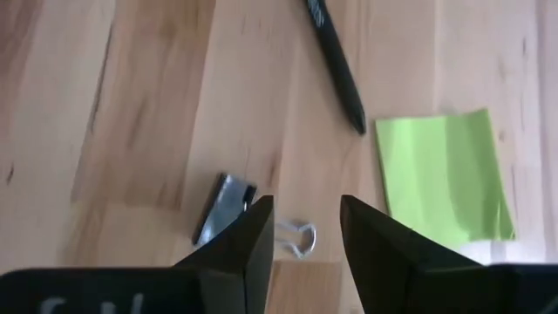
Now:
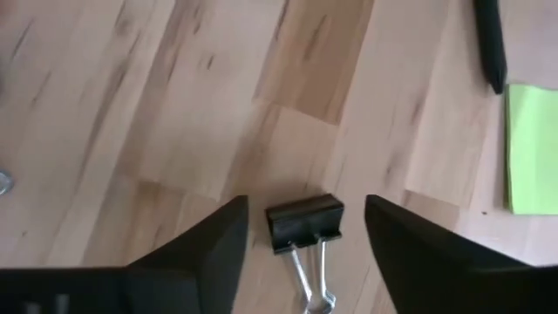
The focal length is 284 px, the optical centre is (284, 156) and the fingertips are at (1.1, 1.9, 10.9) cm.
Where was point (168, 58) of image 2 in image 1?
out of view
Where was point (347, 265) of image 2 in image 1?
out of view
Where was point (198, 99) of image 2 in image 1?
out of view
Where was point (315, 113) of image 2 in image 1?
[148, 202]
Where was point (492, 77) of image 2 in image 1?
[353, 120]
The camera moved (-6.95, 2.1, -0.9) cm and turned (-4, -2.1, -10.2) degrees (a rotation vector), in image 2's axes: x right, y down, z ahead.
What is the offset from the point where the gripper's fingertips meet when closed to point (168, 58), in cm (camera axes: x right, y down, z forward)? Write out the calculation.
Match in image 1: out of view, so can't triangulate
Depth by eye ≈ 11.7 cm
Right of the camera = (x − centre x) × depth ÷ focal length = (168 − 284) × 11.7 ÷ 284 = -4.8 cm
Down from the camera = (y − centre y) × depth ÷ focal length = (58 − 156) × 11.7 ÷ 284 = -4.0 cm
From the fingertips = (right, down, depth) − fingertips = (-4.8, -4.0, 11.7) − (1.1, 1.9, 10.9) = (-5.9, -5.9, 0.8) cm
Between the fingers? no
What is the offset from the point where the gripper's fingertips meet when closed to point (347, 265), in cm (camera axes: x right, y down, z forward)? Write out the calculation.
Match in image 1: out of view, so can't triangulate
Depth by eye ≈ 13.4 cm
Right of the camera = (x − centre x) × depth ÷ focal length = (347 − 284) × 13.4 ÷ 284 = 3.0 cm
Down from the camera = (y − centre y) × depth ÷ focal length = (265 − 156) × 13.4 ÷ 284 = 5.1 cm
From the fingertips = (right, down, depth) − fingertips = (3.0, 5.1, 13.4) − (1.1, 1.9, 10.9) = (1.9, 3.2, 2.5) cm
Between the fingers? no
